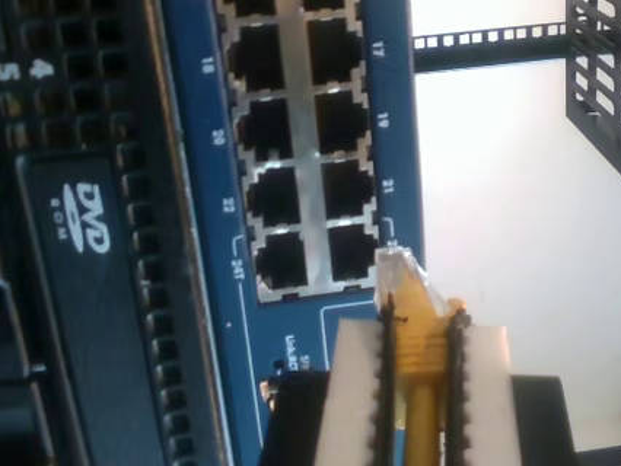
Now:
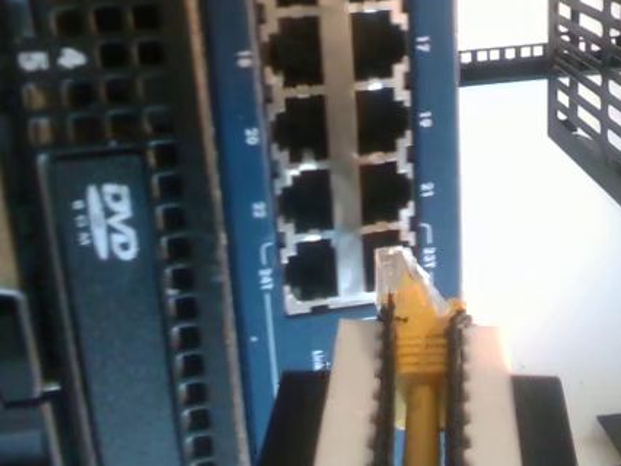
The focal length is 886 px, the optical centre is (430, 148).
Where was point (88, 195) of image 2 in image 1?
[63, 194]
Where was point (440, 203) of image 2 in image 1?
[401, 198]
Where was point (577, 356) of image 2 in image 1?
[618, 332]
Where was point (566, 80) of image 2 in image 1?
[583, 61]
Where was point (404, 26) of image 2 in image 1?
[359, 33]
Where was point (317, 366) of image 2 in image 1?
[289, 350]
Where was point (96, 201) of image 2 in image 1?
[71, 199]
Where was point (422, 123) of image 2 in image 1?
[380, 123]
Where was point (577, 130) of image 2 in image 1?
[594, 111]
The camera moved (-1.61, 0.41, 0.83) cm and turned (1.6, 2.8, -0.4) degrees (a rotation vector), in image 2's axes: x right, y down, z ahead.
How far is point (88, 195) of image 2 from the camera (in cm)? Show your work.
Match in image 1: (63, 194)
Lens distortion: small
Corrected for the turn = (63, 194) rotated by (-1.6, -2.8, 0.4) degrees = (10, 217)
Parallax in x = 10 - 88 = -78 px
Pixels from centre = 10 - 430 = -420 px
Depth = (focal length * move right - pixels from centre * move ahead) / parallax = (886 * (-1.61) - (-420) * 0.83) / (-78) = (-1426.46 - (-348.6)) / (-78) = -1077.86 / (-78) = 13.8 cm
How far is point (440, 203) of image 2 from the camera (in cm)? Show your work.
Match in image 1: (401, 198)
Lens distortion: small
Corrected for the turn = (401, 198) rotated by (-1.6, -2.8, 0.4) degrees = (357, 223)
Parallax in x = 357 - 440 = -83 px
Pixels from centre = 357 - 430 = -73 px
Depth = (focal length * move right - pixels from centre * move ahead) / parallax = (886 * (-1.61) - (-73) * 0.83) / (-83) = (-1426.46 - (-60.59)) / (-83) = -1365.87 / (-83) = 16.5 cm
